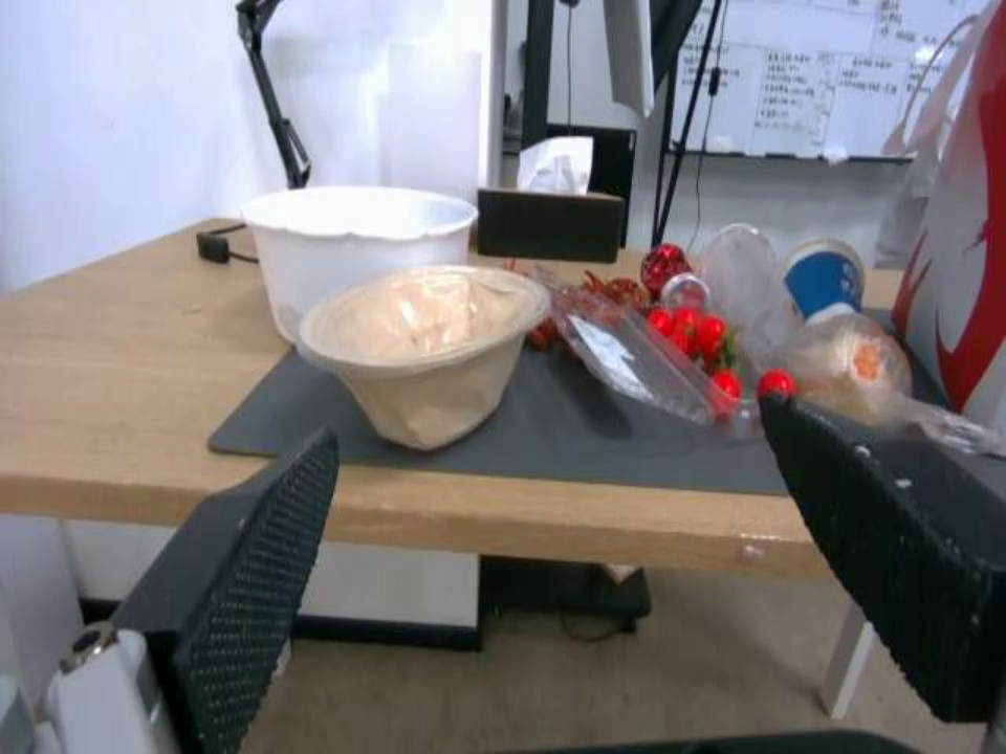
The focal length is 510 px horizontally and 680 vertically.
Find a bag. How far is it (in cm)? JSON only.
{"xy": [948, 315], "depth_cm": 44.3}
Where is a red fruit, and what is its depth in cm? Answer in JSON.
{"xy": [724, 391], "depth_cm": 38.1}
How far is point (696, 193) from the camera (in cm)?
274.5
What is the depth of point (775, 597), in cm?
133.3
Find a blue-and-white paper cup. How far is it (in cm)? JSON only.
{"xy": [823, 273], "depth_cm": 49.1}
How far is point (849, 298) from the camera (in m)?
0.463
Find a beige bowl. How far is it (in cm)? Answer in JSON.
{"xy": [445, 323], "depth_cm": 40.6}
